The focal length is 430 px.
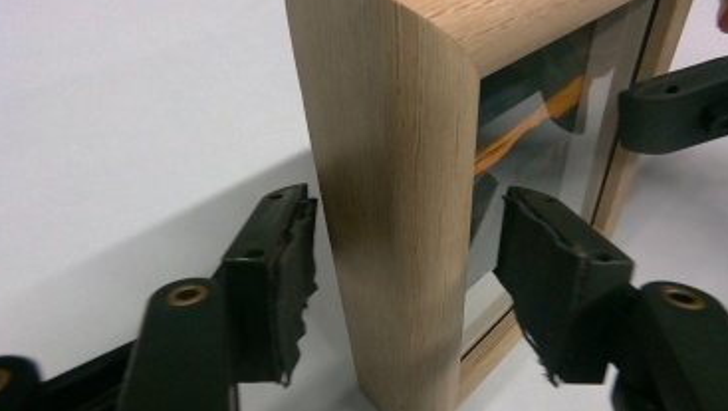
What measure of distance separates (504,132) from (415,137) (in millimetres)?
45

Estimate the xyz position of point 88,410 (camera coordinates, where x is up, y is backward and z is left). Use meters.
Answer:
(-0.029, -0.061, 0.039)

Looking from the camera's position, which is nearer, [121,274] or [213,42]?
[121,274]

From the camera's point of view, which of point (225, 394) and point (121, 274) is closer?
point (225, 394)

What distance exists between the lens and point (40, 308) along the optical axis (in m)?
0.139

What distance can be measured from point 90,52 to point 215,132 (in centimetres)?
8.1

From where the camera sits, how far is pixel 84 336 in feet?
0.447

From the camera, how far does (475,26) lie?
2.29 inches

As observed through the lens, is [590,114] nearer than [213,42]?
Yes

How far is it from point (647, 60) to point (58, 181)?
0.666 feet

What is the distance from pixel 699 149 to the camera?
246 millimetres

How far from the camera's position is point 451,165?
0.212 feet

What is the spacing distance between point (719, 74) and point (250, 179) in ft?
0.526

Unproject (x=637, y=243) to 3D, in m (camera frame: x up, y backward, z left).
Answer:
(-0.017, -0.196, -0.126)

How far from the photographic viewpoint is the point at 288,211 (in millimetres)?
88

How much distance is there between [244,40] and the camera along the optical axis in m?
0.235

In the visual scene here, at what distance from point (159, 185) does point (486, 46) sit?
5.95 inches

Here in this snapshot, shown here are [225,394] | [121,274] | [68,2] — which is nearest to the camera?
[225,394]

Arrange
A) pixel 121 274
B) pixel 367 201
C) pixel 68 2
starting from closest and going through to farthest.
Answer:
pixel 367 201 < pixel 121 274 < pixel 68 2

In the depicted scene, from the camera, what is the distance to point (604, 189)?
154mm

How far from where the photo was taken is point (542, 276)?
0.081 meters

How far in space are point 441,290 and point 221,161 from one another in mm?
135

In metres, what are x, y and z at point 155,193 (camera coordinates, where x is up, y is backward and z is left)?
(0.005, -0.170, 0.082)
